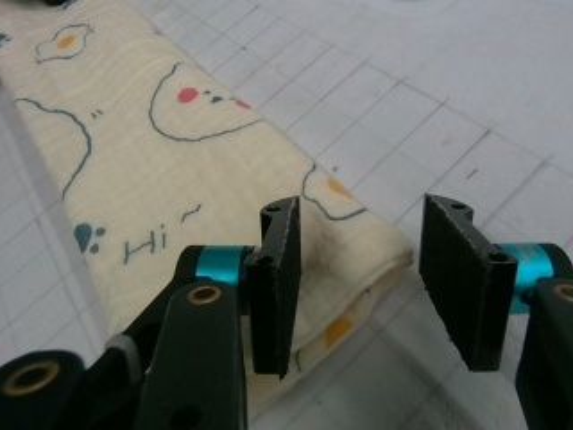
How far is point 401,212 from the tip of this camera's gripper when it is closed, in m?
0.019

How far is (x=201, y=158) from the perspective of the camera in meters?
0.125

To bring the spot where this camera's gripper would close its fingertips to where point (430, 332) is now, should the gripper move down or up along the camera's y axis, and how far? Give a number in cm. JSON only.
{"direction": "down", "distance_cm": 2.4}

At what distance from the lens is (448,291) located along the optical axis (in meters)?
0.078

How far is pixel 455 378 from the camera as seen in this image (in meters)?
0.091

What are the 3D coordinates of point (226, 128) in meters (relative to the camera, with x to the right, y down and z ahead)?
(-0.019, -0.028, 0.130)

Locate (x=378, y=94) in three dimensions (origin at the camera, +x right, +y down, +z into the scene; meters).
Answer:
(0.034, -0.045, 0.142)

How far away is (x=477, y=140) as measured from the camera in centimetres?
11.9

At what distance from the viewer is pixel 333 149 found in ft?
0.450

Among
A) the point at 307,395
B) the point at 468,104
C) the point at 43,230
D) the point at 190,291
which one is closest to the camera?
the point at 190,291

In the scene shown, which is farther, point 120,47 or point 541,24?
point 120,47

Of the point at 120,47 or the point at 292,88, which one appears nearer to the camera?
the point at 292,88

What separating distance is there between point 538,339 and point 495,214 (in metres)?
0.055

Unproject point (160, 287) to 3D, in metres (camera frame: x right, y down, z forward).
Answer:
(-0.032, 0.018, 0.101)

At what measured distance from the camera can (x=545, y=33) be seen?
0.129 meters

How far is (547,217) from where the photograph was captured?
3.96 inches

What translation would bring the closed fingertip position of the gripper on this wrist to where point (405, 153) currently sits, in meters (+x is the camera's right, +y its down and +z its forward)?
(0.020, -0.027, 0.015)

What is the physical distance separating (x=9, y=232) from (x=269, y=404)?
0.143 m

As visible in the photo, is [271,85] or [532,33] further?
[271,85]

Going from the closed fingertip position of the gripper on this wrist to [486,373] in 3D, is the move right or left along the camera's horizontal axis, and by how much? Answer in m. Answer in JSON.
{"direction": "right", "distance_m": 0.029}

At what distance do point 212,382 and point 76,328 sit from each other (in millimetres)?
111

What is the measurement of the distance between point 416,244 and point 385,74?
0.246 ft

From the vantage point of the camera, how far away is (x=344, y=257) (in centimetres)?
9.1

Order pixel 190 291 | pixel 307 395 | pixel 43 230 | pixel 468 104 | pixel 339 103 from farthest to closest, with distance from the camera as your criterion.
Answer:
1. pixel 43 230
2. pixel 339 103
3. pixel 468 104
4. pixel 307 395
5. pixel 190 291

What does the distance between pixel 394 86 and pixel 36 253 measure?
15.5cm

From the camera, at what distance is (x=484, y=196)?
4.32 inches
